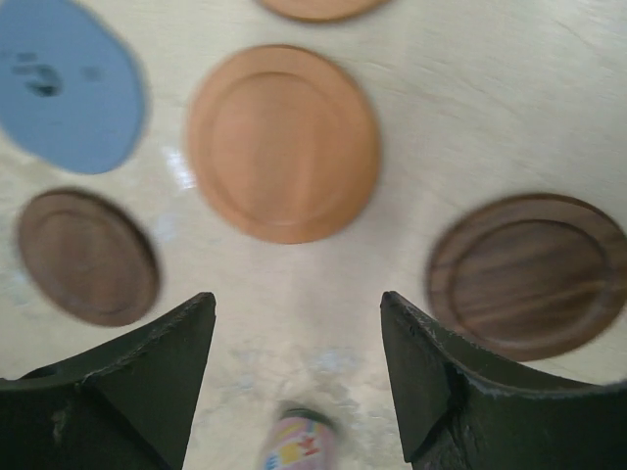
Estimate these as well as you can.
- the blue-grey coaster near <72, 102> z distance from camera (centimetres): 18.5
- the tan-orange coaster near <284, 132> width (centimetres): 8.9
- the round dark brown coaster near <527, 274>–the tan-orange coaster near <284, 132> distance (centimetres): 13.0
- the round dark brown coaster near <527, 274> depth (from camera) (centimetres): 17.8
